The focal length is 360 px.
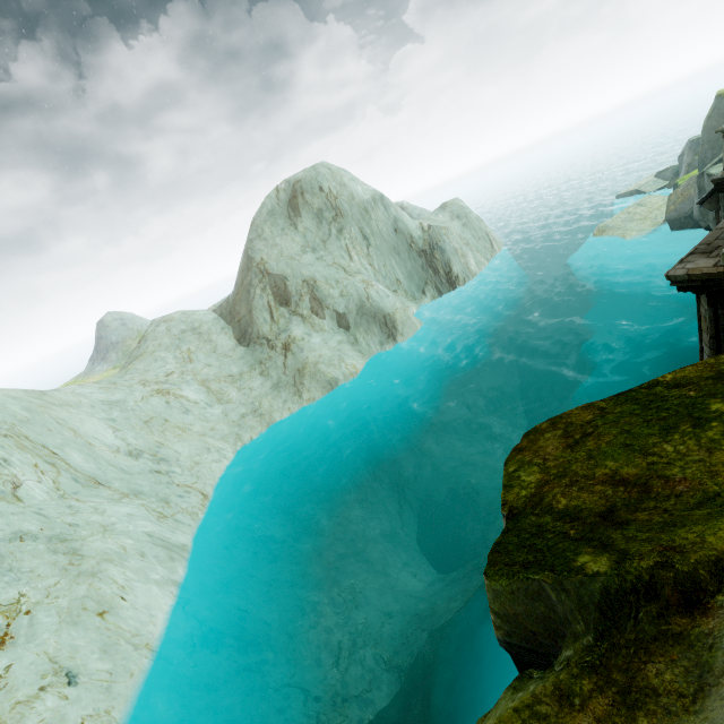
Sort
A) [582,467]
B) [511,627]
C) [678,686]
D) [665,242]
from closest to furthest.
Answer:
[678,686] → [511,627] → [582,467] → [665,242]

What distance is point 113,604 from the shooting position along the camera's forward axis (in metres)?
10.9

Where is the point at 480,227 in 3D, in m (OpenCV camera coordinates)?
(11.68, -13.25, 35.78)

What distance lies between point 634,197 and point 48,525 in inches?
1898

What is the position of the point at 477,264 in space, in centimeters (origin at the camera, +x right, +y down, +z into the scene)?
(1052, -888, 3284)

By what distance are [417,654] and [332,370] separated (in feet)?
47.8

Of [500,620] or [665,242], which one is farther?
[665,242]

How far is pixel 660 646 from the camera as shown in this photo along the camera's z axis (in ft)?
8.17

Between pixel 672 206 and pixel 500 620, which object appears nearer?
pixel 500 620

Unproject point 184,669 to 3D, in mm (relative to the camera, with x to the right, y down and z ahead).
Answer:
(-5334, 9253, 10906)

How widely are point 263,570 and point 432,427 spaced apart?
493 inches

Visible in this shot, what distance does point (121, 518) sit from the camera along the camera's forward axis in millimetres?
13281

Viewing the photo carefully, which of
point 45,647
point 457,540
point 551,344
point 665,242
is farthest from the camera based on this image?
point 551,344

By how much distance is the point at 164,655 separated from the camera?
10.8 m

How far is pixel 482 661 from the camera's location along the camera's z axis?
9570 mm

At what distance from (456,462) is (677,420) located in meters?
17.2

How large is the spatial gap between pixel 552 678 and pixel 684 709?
1110 millimetres

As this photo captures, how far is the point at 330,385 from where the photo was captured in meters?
22.5

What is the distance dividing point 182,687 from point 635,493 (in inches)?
521

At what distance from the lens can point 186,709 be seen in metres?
10.1

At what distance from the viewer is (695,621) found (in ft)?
7.90

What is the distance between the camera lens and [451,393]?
26016 mm

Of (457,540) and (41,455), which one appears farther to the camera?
(457,540)
